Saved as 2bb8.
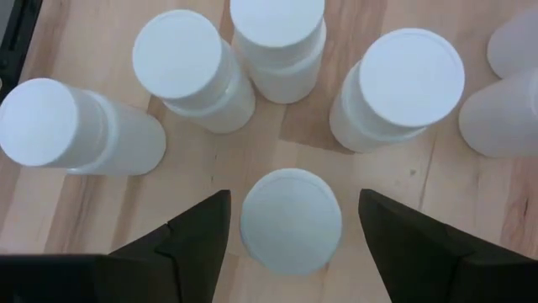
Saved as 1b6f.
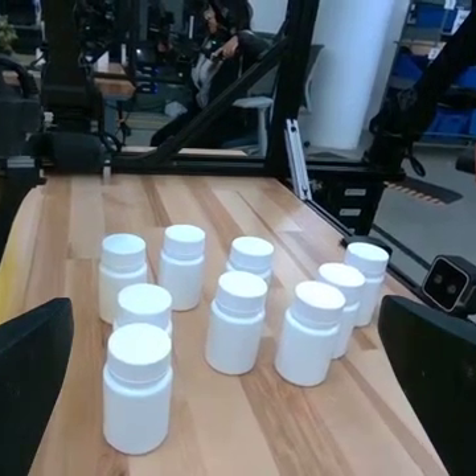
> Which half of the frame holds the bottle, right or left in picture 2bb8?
left
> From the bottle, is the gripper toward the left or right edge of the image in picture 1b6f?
right
